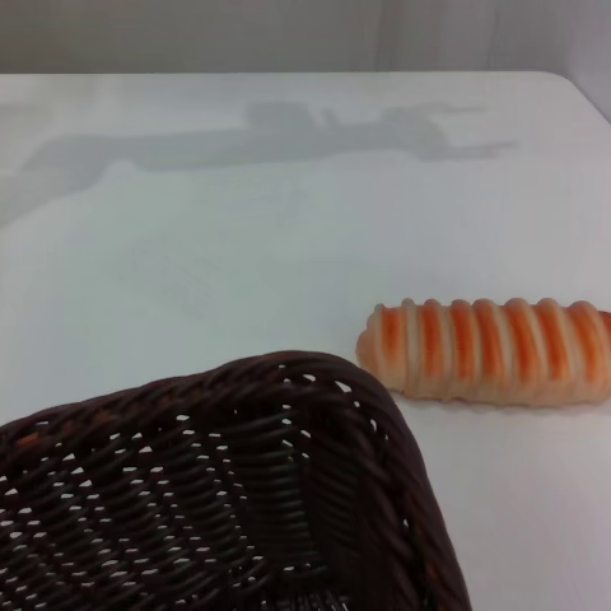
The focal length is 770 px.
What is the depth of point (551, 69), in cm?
78.7
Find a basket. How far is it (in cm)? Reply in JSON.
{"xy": [259, 483], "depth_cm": 30.0}
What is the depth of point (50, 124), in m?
0.666
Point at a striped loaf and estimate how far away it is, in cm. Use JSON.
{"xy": [545, 353], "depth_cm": 41.4}
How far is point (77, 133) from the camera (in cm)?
65.5
